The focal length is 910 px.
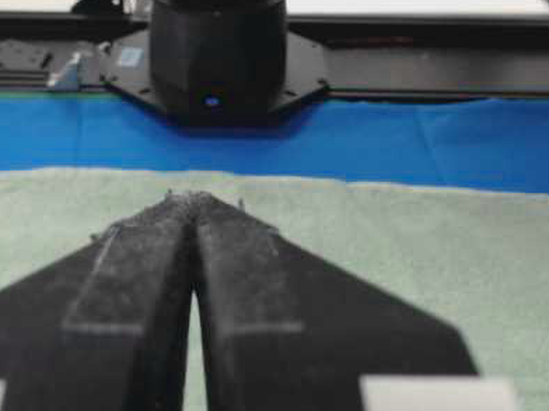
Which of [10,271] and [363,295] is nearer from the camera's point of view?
[363,295]

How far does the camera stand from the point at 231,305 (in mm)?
99

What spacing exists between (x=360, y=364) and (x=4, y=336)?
0.111 feet

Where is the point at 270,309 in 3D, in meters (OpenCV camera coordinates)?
(0.000, 0.011, 0.097)

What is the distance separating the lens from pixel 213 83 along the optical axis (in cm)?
63.8

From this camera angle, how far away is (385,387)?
3.18 inches

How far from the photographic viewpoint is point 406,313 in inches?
3.76

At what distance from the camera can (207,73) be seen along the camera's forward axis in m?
0.633

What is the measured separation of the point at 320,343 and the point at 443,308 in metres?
0.421

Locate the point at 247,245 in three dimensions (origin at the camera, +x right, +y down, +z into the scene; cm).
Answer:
(-0.4, 0.5, 12.0)

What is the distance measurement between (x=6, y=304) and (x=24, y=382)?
18mm

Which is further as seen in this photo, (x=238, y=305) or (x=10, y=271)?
(x=10, y=271)

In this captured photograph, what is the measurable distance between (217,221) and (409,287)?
387mm

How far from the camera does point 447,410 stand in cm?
8.0

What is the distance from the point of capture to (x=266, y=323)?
9.3 centimetres

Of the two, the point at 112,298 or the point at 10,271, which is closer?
the point at 112,298

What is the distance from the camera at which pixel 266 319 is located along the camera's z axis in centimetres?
9.4
